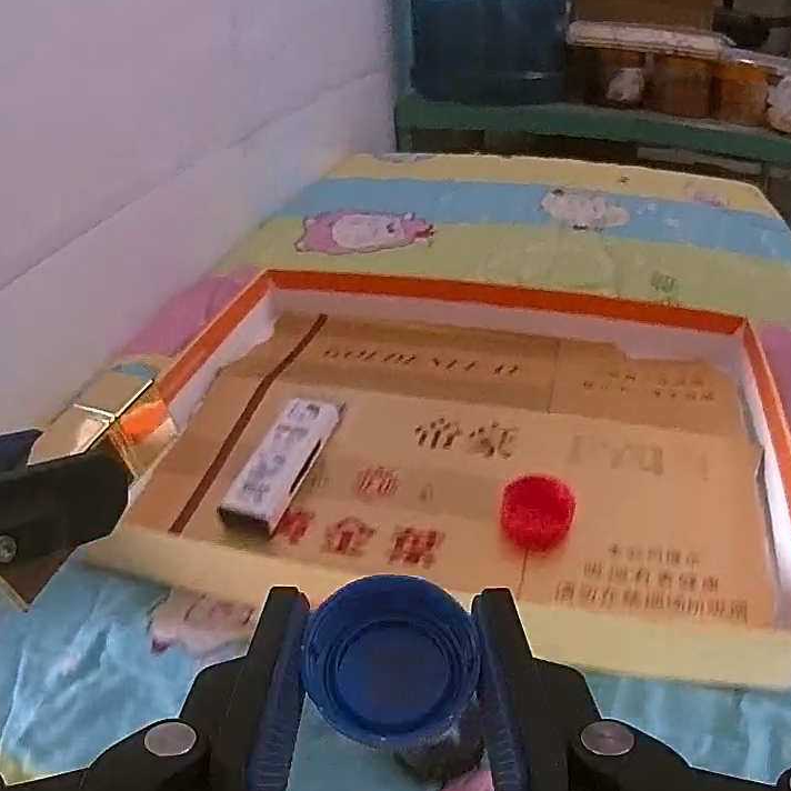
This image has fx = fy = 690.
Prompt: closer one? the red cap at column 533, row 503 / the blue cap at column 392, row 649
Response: the blue cap

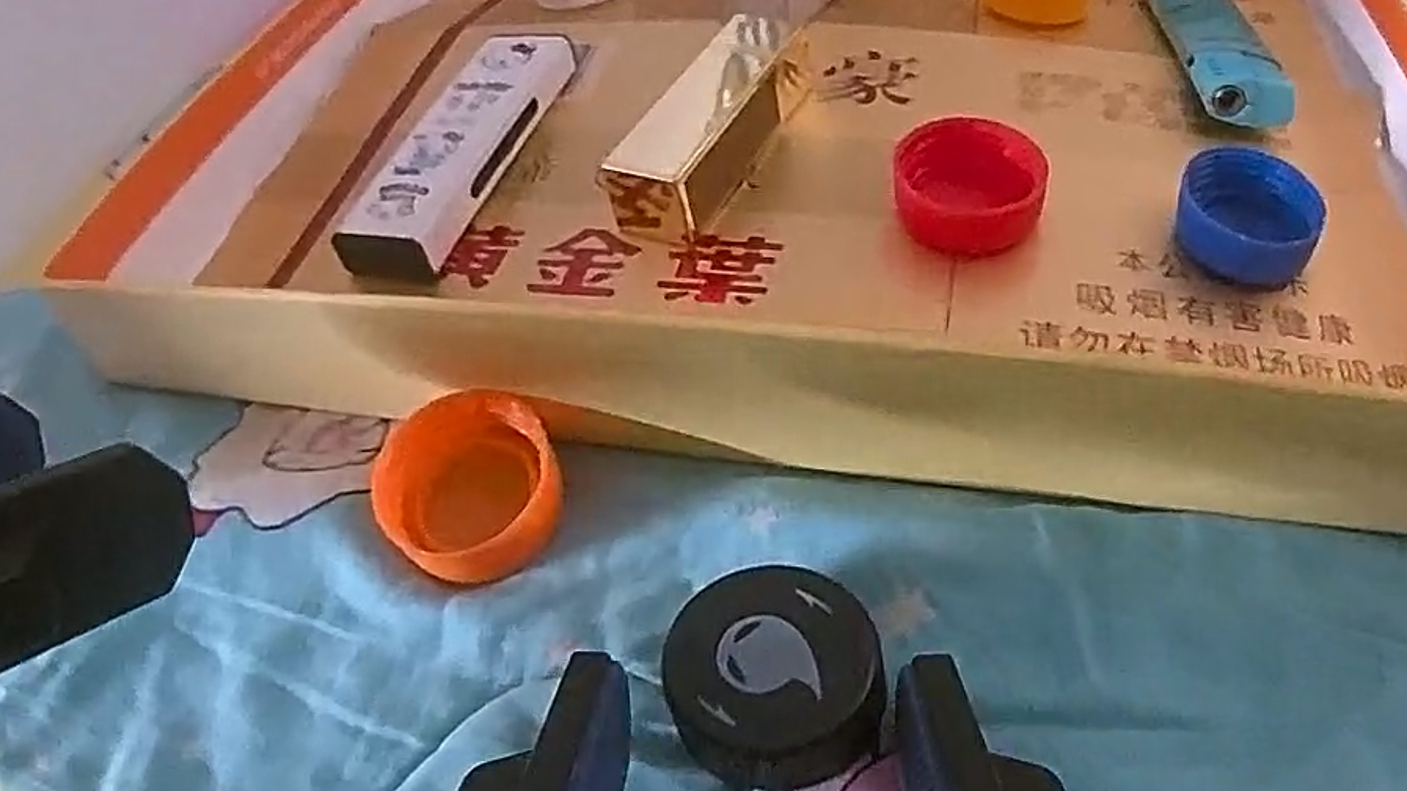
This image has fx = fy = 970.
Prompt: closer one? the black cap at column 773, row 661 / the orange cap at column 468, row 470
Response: the black cap

